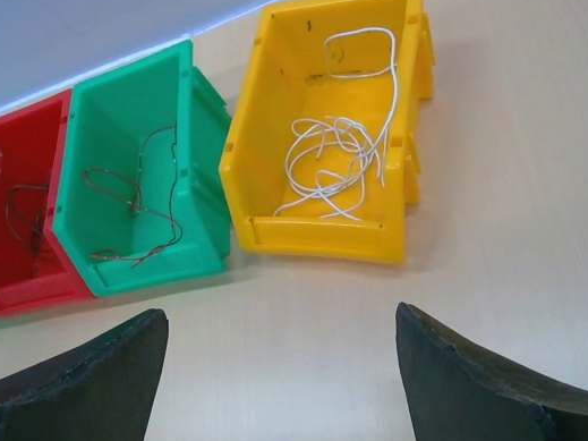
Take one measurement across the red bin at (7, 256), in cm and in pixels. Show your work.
Real size ≈ 18.3 cm
Opposite edges: (2, 115), (23, 311)
Size in the image = √((23 − 2)² + (311 − 115)²) = 197 px
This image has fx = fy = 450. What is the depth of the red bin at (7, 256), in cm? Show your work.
Distance from the camera = focal length × real size / size in the image = 450 × 18.3 / 197 = 41.8 cm
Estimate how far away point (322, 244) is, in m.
0.301
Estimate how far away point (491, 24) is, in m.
0.348
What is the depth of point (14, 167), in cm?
44.1
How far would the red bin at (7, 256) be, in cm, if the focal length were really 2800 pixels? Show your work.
Distance from the camera = focal length × real size / size in the image = 2800 × 18.3 / 197 = 260.1 cm
